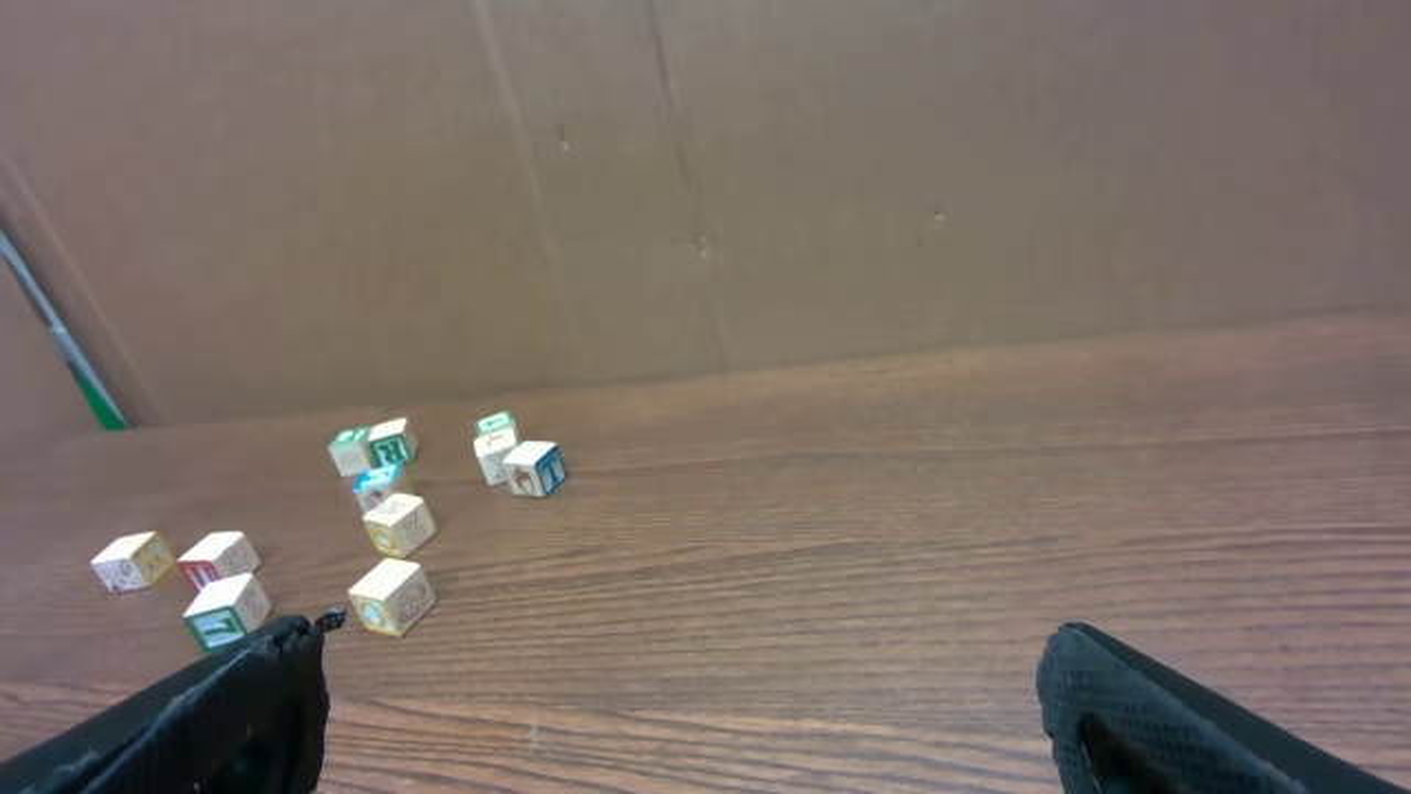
Operator: Would a person facing the camera need to reach to their left to get the white-faced cube near 228,609?
Robot: no
Operator: If the image were cropped to keep only x < width / 2, would the white-faced cube near 228,609 be cut out?
Robot: no
